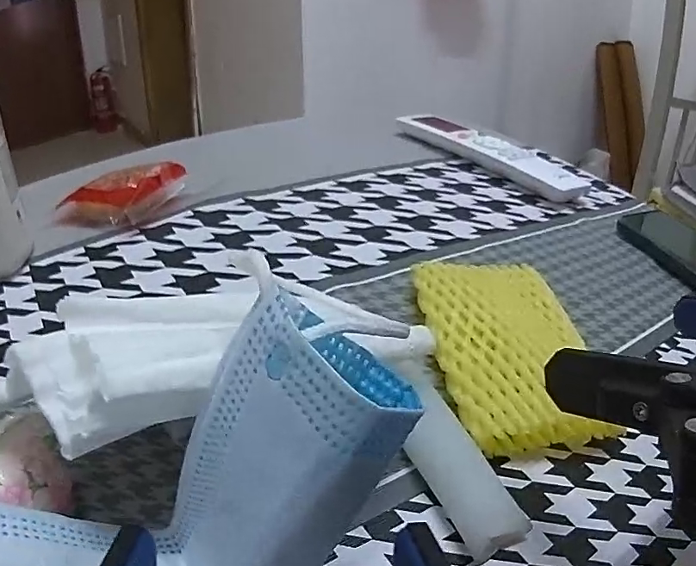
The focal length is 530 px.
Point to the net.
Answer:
[502,349]

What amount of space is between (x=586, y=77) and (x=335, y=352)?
2249mm

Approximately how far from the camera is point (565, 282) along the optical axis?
0.287 metres

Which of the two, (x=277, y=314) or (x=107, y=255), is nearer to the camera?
(x=277, y=314)

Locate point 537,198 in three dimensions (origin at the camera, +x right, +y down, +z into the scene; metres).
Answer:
(0.147, -0.070, 0.393)

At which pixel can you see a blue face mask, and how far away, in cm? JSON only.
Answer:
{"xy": [270, 452], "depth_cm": 9.7}

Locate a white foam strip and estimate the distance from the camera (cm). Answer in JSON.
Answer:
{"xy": [459, 478], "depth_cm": 15.8}

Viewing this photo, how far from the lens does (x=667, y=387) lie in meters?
0.108

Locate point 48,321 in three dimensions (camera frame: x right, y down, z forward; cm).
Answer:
(-14.8, 1.4, 23.5)

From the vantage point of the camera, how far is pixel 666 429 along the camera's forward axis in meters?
0.100

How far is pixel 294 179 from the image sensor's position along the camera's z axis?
38.8 centimetres

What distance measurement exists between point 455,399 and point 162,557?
11.6 cm

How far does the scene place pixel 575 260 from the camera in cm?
31.1

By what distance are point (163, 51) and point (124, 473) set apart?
2740mm

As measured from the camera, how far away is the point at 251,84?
1568 millimetres

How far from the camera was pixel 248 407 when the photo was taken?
0.101 metres

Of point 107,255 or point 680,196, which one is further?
point 680,196

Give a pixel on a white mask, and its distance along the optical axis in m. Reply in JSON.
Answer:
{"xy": [140, 357], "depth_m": 0.111}

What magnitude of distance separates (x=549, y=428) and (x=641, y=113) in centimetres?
233.1

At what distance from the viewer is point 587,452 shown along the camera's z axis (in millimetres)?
182

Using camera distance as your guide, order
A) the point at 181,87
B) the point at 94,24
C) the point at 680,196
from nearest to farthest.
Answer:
the point at 680,196
the point at 181,87
the point at 94,24
